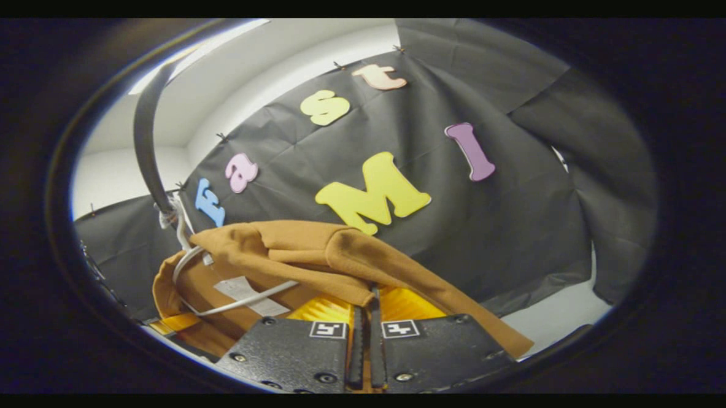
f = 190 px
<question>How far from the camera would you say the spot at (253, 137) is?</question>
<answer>The depth is 74.0 centimetres.</answer>
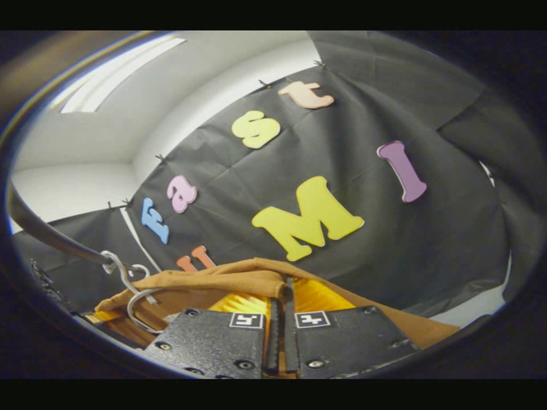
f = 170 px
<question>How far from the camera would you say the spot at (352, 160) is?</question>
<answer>The depth is 57.5 centimetres.</answer>
